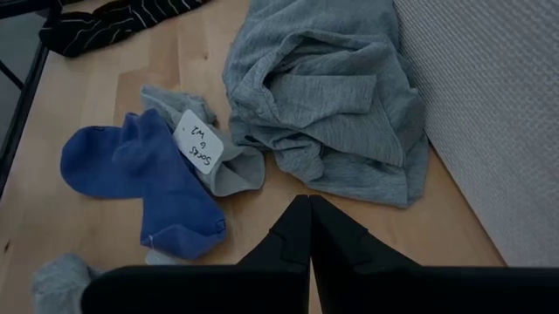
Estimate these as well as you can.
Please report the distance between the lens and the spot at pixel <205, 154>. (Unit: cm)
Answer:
The camera is 23.8 cm from the spot at pixel <205, 154>.
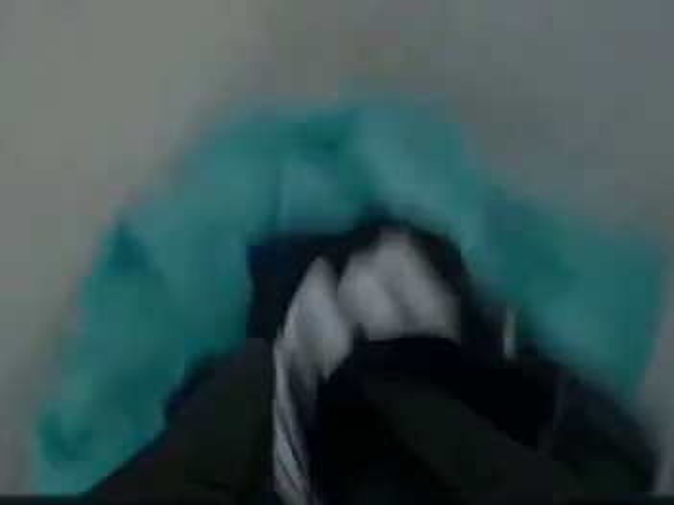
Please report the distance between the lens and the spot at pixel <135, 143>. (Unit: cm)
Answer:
The camera is 27.7 cm from the spot at pixel <135, 143>.
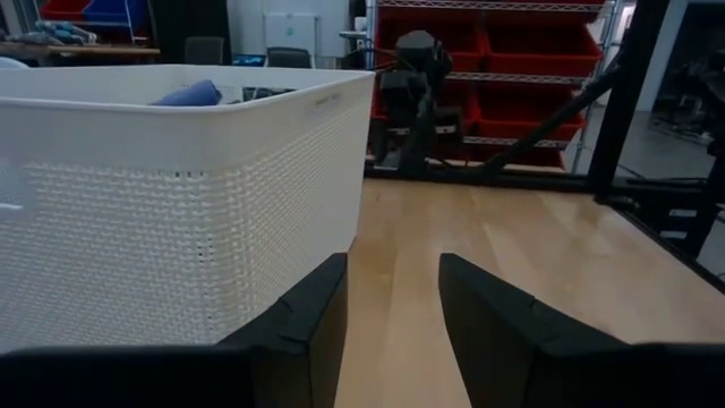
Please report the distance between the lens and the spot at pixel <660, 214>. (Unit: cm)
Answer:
The camera is 70.7 cm from the spot at pixel <660, 214>.
